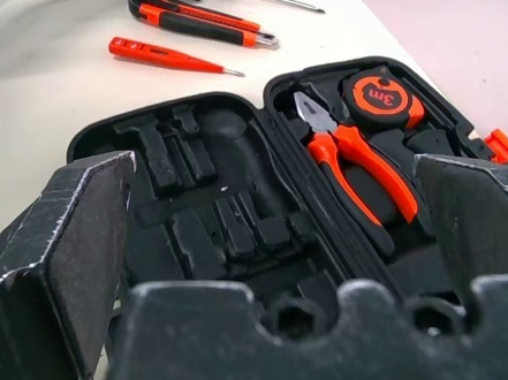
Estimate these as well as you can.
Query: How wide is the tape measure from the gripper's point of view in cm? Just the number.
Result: 6.1
